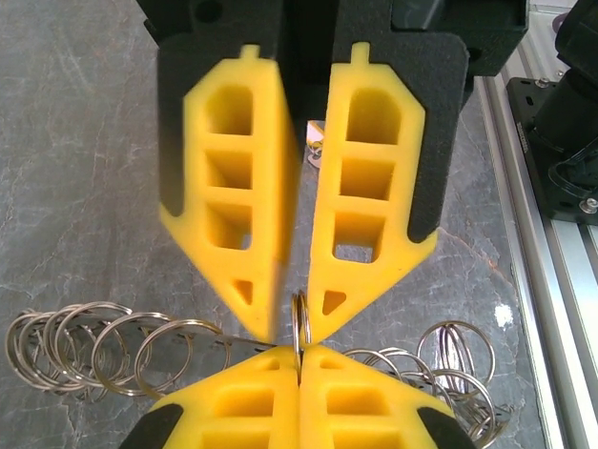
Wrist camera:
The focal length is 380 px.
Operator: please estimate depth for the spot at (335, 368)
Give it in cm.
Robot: 7.9 cm.
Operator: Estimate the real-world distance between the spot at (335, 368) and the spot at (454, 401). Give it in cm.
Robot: 16.3 cm.
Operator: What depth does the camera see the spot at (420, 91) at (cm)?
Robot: 7.3 cm.
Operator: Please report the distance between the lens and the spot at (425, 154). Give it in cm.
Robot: 7.5 cm.
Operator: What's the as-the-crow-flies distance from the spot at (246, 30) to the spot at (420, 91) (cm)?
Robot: 3.8 cm.
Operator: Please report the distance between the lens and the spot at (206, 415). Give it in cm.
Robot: 6.2 cm.
